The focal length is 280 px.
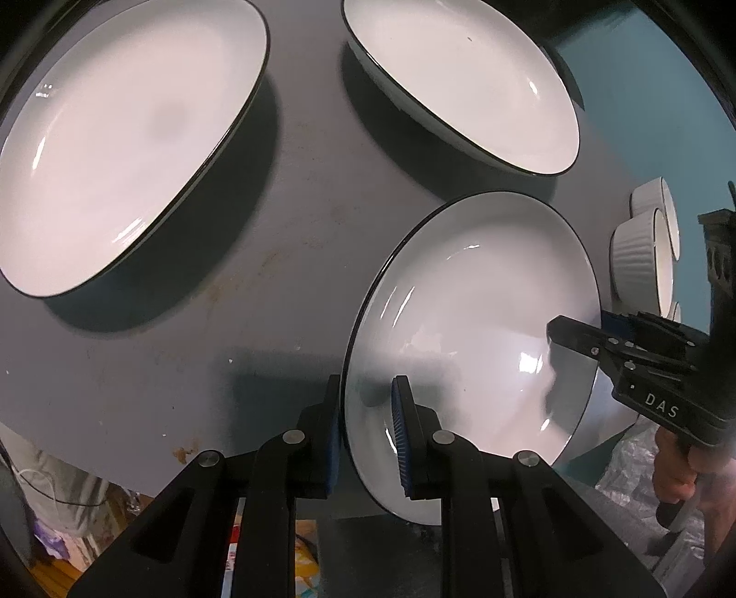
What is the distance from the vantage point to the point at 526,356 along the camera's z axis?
16.4 centimetres

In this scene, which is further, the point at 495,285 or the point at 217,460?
the point at 495,285

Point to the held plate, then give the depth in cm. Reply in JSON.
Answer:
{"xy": [475, 307], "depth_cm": 15.1}

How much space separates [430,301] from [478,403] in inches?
2.94

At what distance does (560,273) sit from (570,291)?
1.8 cm

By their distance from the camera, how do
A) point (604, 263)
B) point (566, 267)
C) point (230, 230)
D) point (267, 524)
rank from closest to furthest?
1. point (267, 524)
2. point (230, 230)
3. point (566, 267)
4. point (604, 263)

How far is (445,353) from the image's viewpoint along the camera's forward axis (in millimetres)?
147

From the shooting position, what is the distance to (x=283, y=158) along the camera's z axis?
11.0 cm

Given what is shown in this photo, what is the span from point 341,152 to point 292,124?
28mm

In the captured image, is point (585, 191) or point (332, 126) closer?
point (332, 126)

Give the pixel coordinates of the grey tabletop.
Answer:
(298, 207)

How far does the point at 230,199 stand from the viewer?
10.6cm

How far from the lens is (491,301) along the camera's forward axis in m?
0.154

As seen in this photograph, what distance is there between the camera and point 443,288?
140 mm

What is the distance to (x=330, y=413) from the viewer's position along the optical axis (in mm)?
94

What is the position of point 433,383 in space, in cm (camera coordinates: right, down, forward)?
(3.6, 3.9, 14.5)

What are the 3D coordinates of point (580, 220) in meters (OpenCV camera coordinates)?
(0.173, -0.073, 0.171)

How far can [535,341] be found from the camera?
0.542ft

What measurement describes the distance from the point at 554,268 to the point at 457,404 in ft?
0.366
